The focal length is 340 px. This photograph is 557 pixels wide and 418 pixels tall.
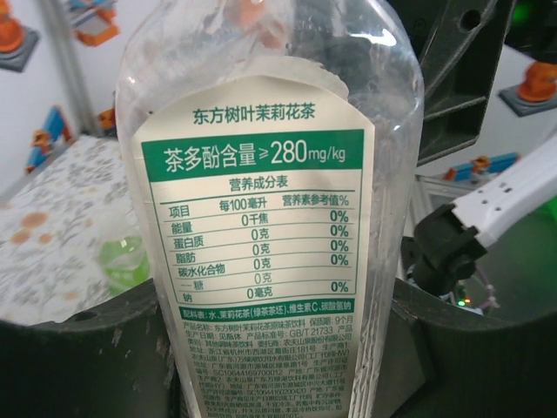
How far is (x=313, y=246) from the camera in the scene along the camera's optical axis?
68mm

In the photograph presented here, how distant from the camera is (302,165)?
0.063 metres

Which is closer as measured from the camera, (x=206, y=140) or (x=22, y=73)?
(x=206, y=140)

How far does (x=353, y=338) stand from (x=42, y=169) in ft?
2.713

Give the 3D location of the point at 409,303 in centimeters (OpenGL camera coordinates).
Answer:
(3.3, -2.3, -8.4)

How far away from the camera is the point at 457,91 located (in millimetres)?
170

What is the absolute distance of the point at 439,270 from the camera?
1.530 feet

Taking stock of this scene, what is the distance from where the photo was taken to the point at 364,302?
7.4cm

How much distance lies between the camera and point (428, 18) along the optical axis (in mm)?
168

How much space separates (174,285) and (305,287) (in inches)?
1.07

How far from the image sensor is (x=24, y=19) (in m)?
0.629

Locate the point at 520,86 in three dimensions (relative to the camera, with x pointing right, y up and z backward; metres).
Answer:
(0.430, 0.215, -0.590)

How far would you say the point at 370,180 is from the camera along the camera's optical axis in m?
0.064

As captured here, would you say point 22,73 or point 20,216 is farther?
point 22,73

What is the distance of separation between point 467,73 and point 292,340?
0.525 ft

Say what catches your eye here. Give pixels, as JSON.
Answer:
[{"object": "clear bottle", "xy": [261, 218]}]

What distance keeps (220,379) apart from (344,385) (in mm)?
30

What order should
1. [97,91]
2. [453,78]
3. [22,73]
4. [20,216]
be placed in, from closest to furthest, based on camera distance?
1. [453,78]
2. [20,216]
3. [22,73]
4. [97,91]
